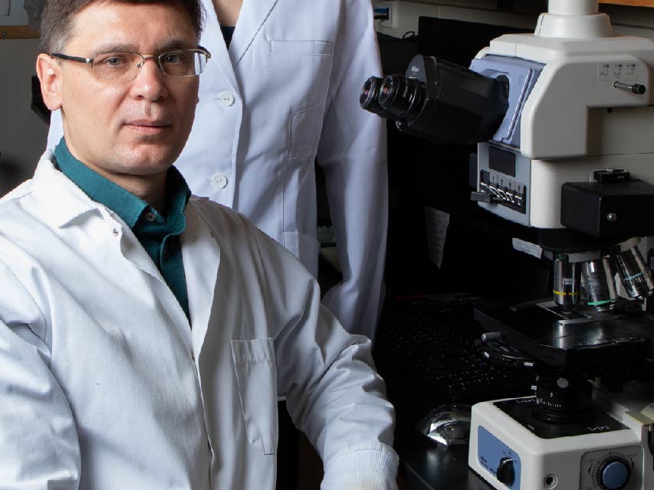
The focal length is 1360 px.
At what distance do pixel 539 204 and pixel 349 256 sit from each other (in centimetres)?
63

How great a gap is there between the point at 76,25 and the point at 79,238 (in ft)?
0.69

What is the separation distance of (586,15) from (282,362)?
533 millimetres

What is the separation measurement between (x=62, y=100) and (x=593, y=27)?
1.82ft

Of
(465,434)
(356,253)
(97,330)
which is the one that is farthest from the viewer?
(356,253)

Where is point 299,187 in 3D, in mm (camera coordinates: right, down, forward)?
(-39, -83, 1962)

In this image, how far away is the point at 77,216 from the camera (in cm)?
134

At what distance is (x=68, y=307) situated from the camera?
1.29 meters

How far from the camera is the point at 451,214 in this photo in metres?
2.34

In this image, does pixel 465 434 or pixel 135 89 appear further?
pixel 465 434

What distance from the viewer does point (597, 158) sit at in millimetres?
1397

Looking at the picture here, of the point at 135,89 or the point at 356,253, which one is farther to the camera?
the point at 356,253

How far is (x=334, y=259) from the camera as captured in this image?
8.43ft

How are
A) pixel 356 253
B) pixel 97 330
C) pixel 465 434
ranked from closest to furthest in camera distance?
pixel 97 330 → pixel 465 434 → pixel 356 253

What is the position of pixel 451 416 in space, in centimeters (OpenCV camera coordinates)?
(15, 21, 166)

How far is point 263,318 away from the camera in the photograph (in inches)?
58.9

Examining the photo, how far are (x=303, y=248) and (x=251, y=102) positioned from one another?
23cm

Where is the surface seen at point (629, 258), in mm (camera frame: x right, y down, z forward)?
(336, 15, 1495)

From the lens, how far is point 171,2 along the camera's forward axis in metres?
1.37

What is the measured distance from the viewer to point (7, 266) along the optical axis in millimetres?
1285

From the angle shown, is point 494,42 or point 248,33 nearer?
point 494,42

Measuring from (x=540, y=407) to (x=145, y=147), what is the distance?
522mm

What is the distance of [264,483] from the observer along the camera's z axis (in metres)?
1.44
